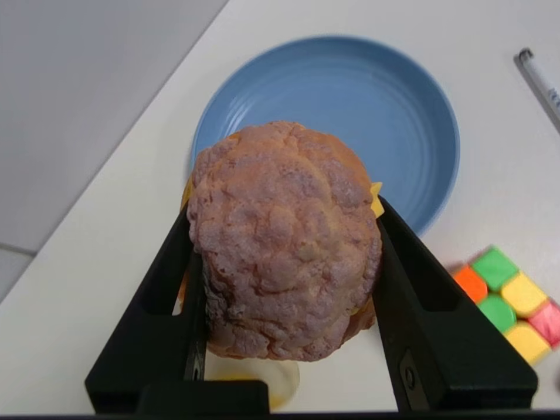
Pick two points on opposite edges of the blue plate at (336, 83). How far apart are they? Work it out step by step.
True span ≈ 19.4 cm
Edge pixels: (223, 84), (458, 157)
Span in pixels = √((458 - 223)² + (157 - 84)²) = 246 px
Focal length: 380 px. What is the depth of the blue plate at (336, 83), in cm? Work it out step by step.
Distance = focal length × true span / span in pixels = 380 × 19.4 / 246 = 30.0 cm
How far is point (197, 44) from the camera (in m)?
0.386
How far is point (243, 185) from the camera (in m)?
0.095
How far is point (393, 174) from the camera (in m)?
0.285
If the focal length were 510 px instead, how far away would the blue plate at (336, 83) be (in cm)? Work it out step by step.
Distance = focal length × true span / span in pixels = 510 × 19.4 / 246 = 40.2 cm
